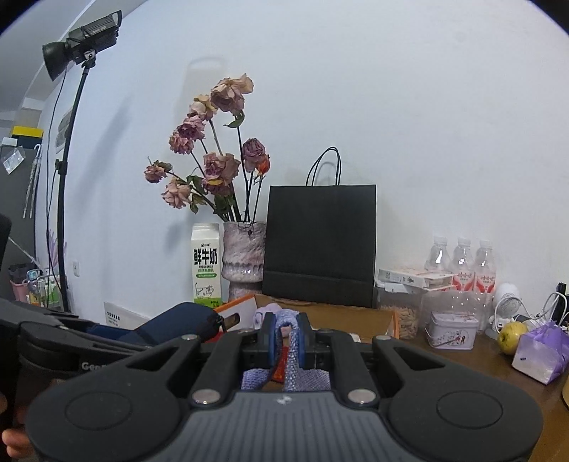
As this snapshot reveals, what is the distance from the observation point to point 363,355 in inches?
3.30

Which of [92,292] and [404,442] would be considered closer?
[404,442]

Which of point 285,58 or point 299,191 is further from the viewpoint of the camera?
point 285,58

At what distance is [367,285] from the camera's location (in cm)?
52.8

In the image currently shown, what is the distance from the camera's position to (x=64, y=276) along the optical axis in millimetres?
632

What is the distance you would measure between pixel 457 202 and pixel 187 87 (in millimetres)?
990

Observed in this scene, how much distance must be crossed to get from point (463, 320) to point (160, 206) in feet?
3.293

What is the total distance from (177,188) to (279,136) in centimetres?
32.3

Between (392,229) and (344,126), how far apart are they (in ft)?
0.980

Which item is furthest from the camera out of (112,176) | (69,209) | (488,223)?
(69,209)

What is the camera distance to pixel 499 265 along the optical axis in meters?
0.500

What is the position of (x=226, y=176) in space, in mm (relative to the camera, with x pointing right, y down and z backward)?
(-128, -175, -551)

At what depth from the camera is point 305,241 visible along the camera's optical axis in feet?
1.912

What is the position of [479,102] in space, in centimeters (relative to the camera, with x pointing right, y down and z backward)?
(51.4, -40.7, -46.8)

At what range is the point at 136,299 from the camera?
1005mm

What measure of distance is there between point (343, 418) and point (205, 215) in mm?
834

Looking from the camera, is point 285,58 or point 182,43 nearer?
point 285,58

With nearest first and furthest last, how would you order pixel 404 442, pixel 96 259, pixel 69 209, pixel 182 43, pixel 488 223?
1. pixel 404 442
2. pixel 488 223
3. pixel 182 43
4. pixel 96 259
5. pixel 69 209

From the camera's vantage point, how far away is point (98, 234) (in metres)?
1.100

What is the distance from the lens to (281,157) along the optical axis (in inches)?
27.59

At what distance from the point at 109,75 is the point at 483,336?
81.96 inches

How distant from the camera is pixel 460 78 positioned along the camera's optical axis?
47.5 cm

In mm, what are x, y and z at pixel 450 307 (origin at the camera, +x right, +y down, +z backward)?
(382, 118, -519)
